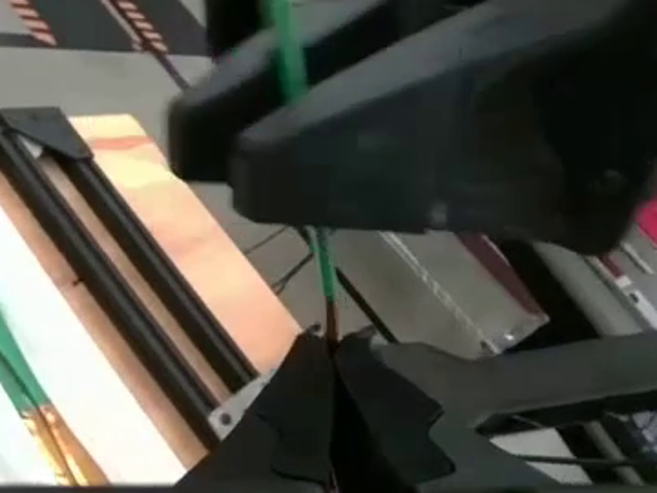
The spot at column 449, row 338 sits 220 cm from the camera.
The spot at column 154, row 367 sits 42 cm from the camera.
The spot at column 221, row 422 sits 41 cm from the camera.
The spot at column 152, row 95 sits 225 cm from the camera.
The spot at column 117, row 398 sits 35 cm from the camera.
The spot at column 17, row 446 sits 31 cm from the camera.
